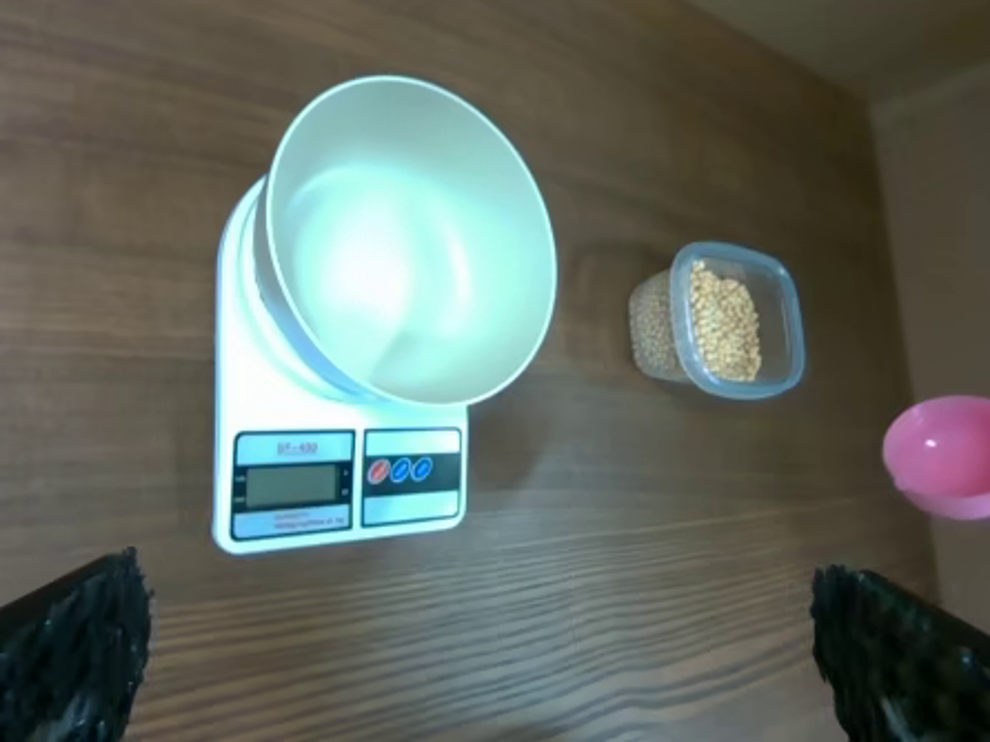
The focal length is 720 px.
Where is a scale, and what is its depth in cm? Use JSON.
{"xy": [342, 463], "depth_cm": 39.8}
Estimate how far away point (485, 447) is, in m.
0.483
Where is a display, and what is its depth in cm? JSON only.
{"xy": [278, 485], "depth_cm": 37.5}
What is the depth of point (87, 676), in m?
0.083
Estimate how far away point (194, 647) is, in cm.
35.5
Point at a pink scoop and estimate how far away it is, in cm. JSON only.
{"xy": [957, 445], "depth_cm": 42.5}
